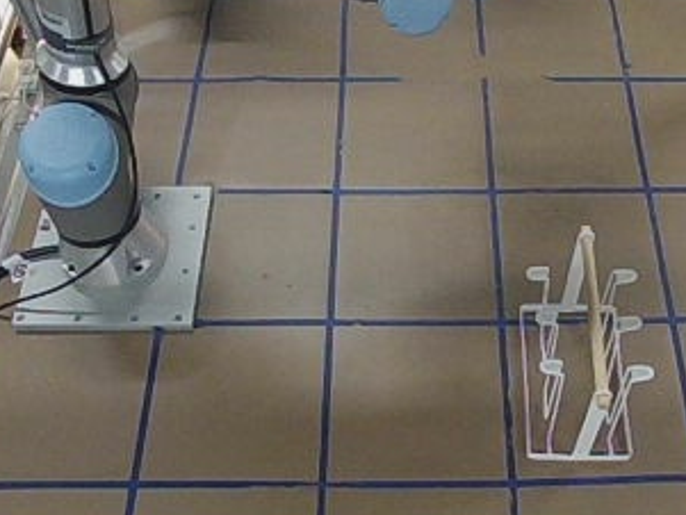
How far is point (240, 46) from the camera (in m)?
1.459
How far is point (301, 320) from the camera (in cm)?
118.4
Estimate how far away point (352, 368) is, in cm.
114.7
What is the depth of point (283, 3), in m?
1.515
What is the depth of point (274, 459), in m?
1.080
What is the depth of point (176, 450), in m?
1.087
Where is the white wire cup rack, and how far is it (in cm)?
(577, 379), 113.2 cm
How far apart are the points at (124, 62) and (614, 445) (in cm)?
80.5
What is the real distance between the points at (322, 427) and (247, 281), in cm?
26.5
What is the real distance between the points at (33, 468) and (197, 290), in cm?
32.4
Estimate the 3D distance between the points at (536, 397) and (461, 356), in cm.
11.9
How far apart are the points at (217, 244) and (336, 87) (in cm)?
36.3
